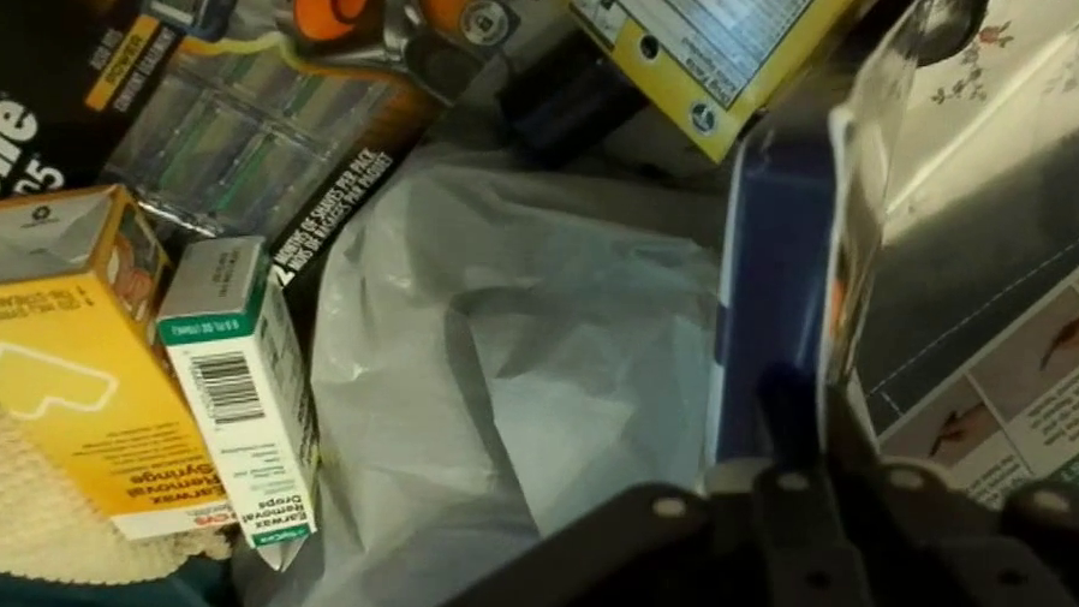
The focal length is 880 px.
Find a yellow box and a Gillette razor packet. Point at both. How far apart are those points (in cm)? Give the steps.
Yellow box: at (33, 295), depth: about 24.2 cm
Gillette razor packet: at (220, 48), depth: about 25.5 cm
Gap across the image: about 8.5 cm
Depth gap = 25.5 - 24.2 = 1.3 cm
Total distance = sqrt(gap across the image^2 + depth gap^2) = sqrt(8.5^2 + 1.3^2) = 8.6 cm
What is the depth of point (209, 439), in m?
0.288
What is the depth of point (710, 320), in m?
0.272
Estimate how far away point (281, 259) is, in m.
0.308
